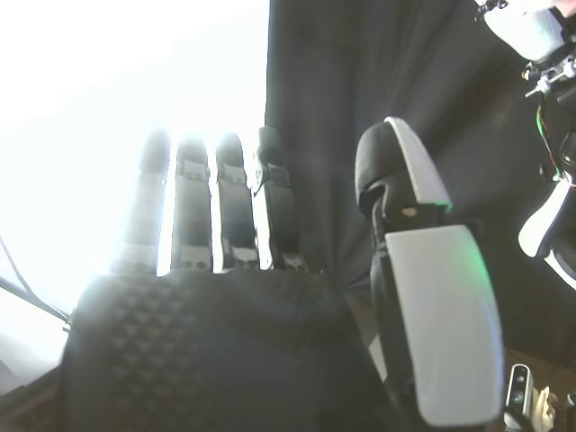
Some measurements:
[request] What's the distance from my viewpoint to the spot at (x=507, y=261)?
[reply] ~63.1 cm
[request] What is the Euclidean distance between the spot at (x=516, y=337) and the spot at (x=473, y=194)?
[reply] ~38.6 cm
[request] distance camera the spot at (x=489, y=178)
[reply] ~58.1 cm
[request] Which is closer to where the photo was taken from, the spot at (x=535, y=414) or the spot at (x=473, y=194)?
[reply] the spot at (x=535, y=414)
